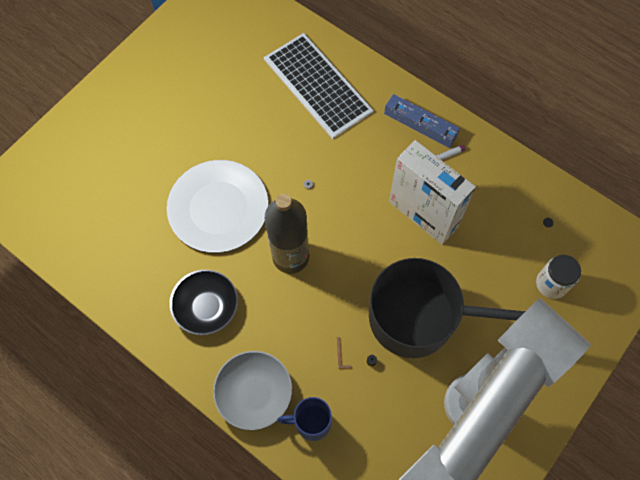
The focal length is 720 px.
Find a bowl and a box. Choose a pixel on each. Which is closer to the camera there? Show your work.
Bowl: pixel (252, 390), depth ≈ 158.3 cm
Box: pixel (421, 121), depth ≈ 178.9 cm
Depths: 158.3 < 178.9
Closer: bowl
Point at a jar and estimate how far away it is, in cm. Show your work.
Location: (558, 276)
Edges: (542, 293), (575, 260)
Size in pixels = sqrt((575 - 542)^2 + (293 - 260)^2) = 47 px
Real size ≈ 10.8 cm
Distance = focal length * real size / size in pixels = 720 * 10.8 / 47 = 165.4 cm
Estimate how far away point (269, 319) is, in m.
1.647
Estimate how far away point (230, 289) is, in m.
1.649
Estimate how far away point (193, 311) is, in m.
1.651
